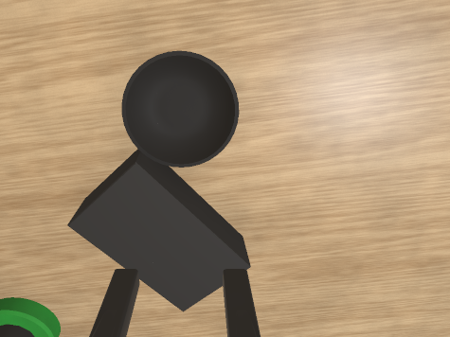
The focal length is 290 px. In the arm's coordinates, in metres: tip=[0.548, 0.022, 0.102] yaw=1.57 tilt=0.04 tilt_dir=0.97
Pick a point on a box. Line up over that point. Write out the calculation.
Box: pixel (160, 231)
Where the gripper would land: (185, 167)
Gap right in the image ≈ -0.022 m
Gap up in the image ≈ -0.048 m
Image right, in the arm's axes = (cos(yaw), sin(yaw)) = (cos(1.57), sin(1.57)) = (0.001, 1.000)
Image up, in the arm's axes = (-sin(yaw), cos(yaw)) = (-1.000, 0.001)
Move = gap right * image right + gap up * image up = -0.022 * (0.001, 1.000) + (-0.048) * (-1.000, 0.001) = (0.048, -0.022) m
Goal = tip + move = (0.548, 0.022) + (0.048, -0.022) = (0.596, 0.000) m
Length of the move = sqrt(0.048^2 + (-0.022)^2) = 0.053 m
Lined up before moving (within 0.02 m)? 0.053 >= 0.02, so no
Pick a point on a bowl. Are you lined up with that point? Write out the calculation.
Bowl: pixel (180, 109)
Where the gripper would land: (185, 167)
Gap right in the image ≈ -0.003 m
Gap up in the image ≈ 0.043 m
Image right, in the arm's axes = (cos(yaw), sin(yaw)) = (cos(1.57), sin(1.57)) = (0.001, 1.000)
Image up, in the arm's axes = (-sin(yaw), cos(yaw)) = (-1.000, 0.001)
Move = gap right * image right + gap up * image up = -0.003 * (0.001, 1.000) + 0.043 * (-1.000, 0.001) = (-0.043, -0.003) m
Goal = tip + move = (0.548, 0.022) + (-0.043, -0.003) = (0.505, 0.019) m
Length of the move = sqrt((-0.043)^2 + (-0.003)^2) = 0.043 m
Lined up (within 0.02 m)? 0.043 >= 0.02, so no
